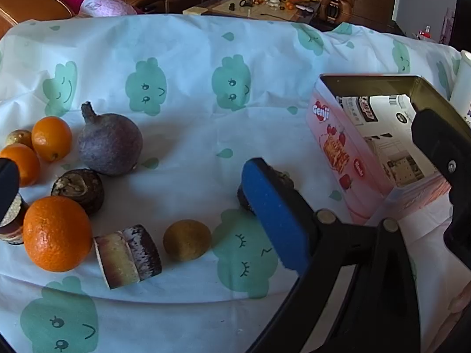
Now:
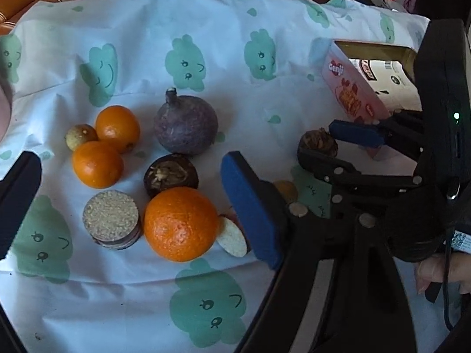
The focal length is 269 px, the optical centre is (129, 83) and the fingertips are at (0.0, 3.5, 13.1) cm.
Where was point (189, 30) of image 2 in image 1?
[156, 53]
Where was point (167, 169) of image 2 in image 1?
[67, 180]
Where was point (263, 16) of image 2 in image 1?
[241, 40]
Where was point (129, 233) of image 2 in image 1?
[5, 225]
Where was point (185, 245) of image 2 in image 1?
[43, 251]
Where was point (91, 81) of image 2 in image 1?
[51, 95]
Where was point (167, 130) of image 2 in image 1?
[81, 143]
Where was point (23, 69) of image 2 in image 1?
out of view
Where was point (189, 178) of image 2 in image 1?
[89, 195]
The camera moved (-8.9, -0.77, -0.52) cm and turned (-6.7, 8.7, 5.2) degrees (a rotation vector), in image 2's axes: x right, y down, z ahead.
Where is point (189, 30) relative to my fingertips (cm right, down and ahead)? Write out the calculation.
In image 1: (156, 53)
Lens distortion: small
Corrected for the turn = (156, 53) rotated by (6.7, -8.7, -5.2) degrees = (111, 20)
Shift in x = 111 − 189 = -78 px
Pixels from centre = 111 − 129 = -18 px
Depth = (focal length × move right − pixels from centre × move ahead) / shift = (269 × (-8.9) − (-18) × (-0.52)) / (-78) = (-2394.1 − 9.36) / (-78) = -2403.46 / (-78) = 30.8 cm
Right of the camera ≈ 7.1 cm
Down from the camera ≈ -6.3 cm
Offset = (right, down, depth) − fingertips = (7.1, -6.3, 30.8) − (0.0, 3.5, 13.1) = (7.1, -9.8, 17.7) cm
Between the fingers? no
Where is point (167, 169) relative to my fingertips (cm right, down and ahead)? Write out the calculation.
In image 1: (67, 180)
Lens distortion: small
Corrected for the turn = (67, 180) rotated by (6.7, -8.7, -5.2) degrees = (33, 156)
Shift in x = 33 − 167 = -134 px
Pixels from centre = 33 − 129 = -96 px
Depth = (focal length × move right − pixels from centre × move ahead) / shift = (269 × (-8.9) − (-96) × (-0.52)) / (-134) = (-2394.1 − 49.92) / (-134) = -2444.02 / (-134) = 18.2 cm
Right of the camera ≈ 2.7 cm
Down from the camera ≈ 6.0 cm
Offset = (right, down, depth) − fingertips = (2.7, 6.0, 18.2) − (0.0, 3.5, 13.1) = (2.7, 2.5, 5.1) cm
Between the fingers? no
